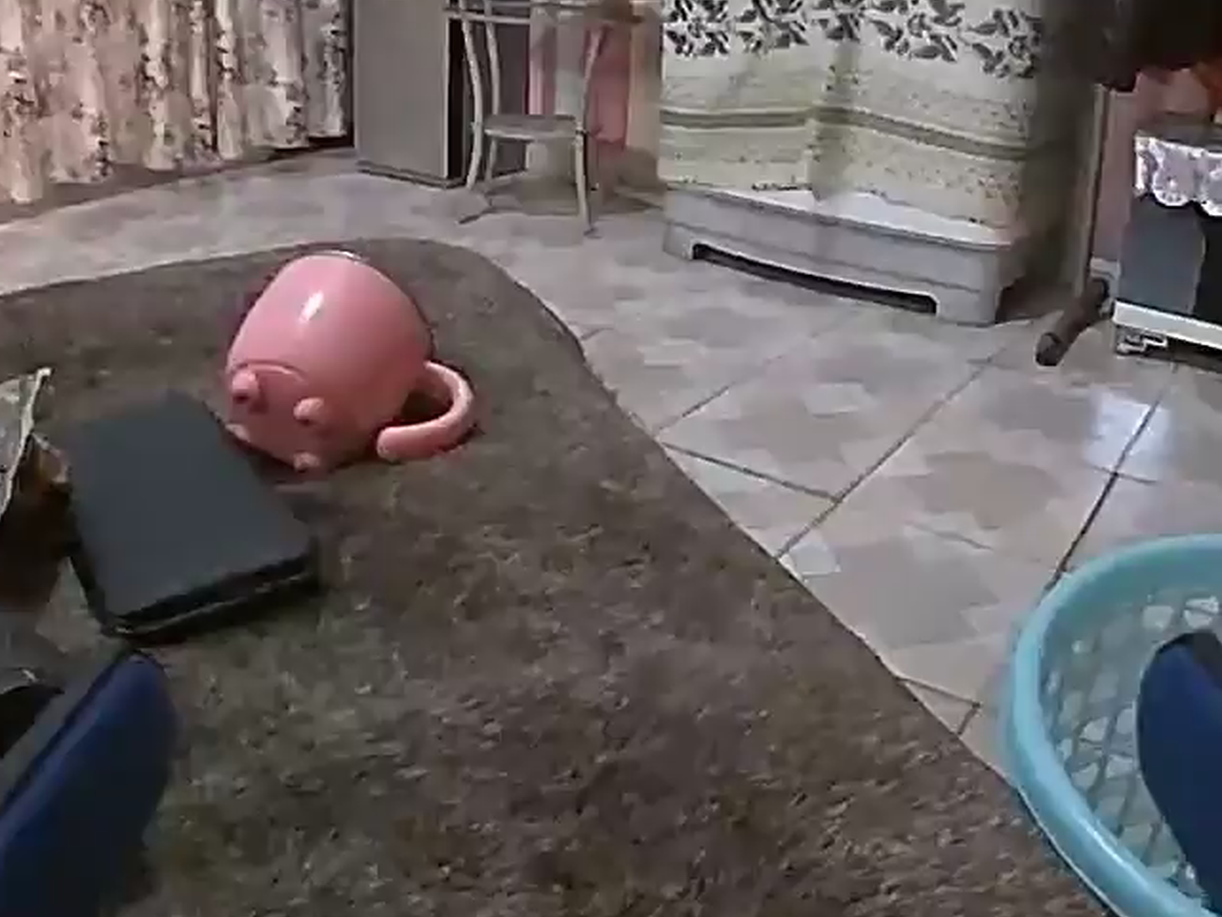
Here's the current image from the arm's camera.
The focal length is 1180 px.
**Question:** What's the range from the camera to the black case located at <183, 540> in millimeters? Reply in plain English.
**Answer:** I'd estimate 383 millimeters.

**Question:** Let me know the depth of the pink pig-shaped mug located at <332, 366>. Use millimeters. Reply in plain English.
**Answer:** I'd estimate 454 millimeters.

**Question:** Would you mind estimating how wide the pink pig-shaped mug located at <332, 366> is in millimeters? Reply in plain English.
**Answer:** I'd put it at 86 millimeters.

